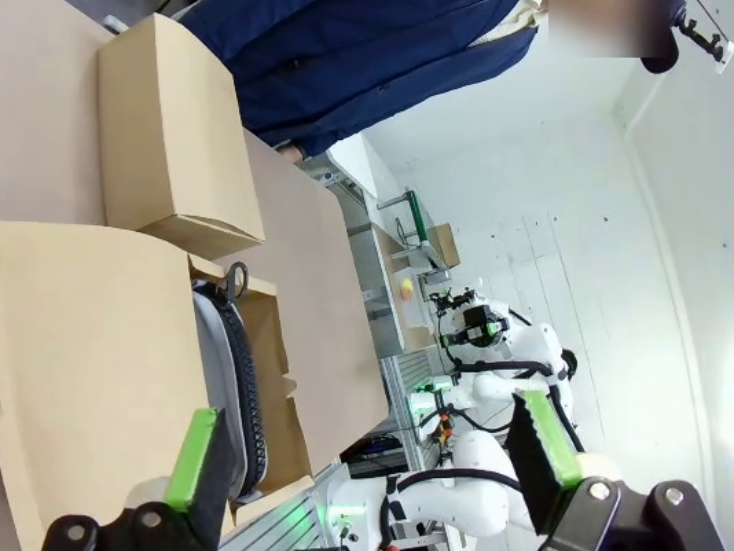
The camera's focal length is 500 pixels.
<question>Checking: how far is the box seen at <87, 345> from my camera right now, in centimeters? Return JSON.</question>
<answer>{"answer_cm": 29.1}</answer>
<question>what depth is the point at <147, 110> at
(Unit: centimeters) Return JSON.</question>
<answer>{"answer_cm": 43.4}</answer>
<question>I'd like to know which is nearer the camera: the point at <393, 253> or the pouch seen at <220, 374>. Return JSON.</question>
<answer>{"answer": "pouch seen at <220, 374>"}</answer>
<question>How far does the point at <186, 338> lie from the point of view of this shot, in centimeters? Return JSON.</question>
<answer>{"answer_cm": 38.6}</answer>
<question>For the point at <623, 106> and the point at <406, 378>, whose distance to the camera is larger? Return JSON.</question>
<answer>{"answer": "point at <623, 106>"}</answer>
